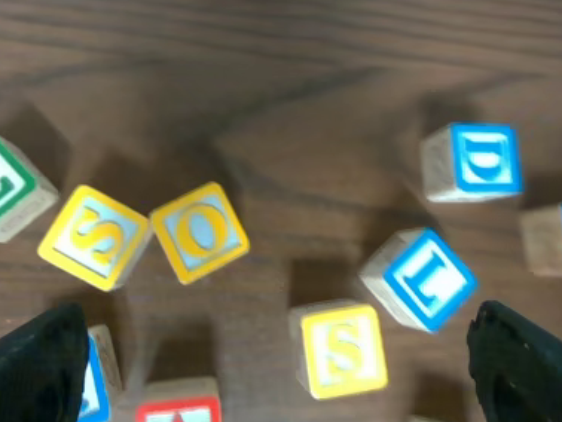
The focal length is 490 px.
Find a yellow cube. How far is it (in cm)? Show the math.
Location: (98, 235)
Endpoints: (58, 217), (136, 261)
Size in pixels = √((136 − 58)² + (261 − 217)²) = 90 px
Physical size ≈ 3.2 cm
Distance = focal length × physical size ÷ size in pixels = 490 × 3.2 ÷ 90 = 17.4 cm
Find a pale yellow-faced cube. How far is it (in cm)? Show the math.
Location: (333, 327)
Endpoints: (330, 301), (346, 394)
Size in pixels = √((346 − 330)² + (394 − 301)²) = 94 px
Physical size ≈ 3.4 cm
Distance = focal length × physical size ÷ size in pixels = 490 × 3.4 ÷ 94 = 17.7 cm
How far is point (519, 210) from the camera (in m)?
0.24
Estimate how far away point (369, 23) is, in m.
0.25
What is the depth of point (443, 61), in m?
0.25
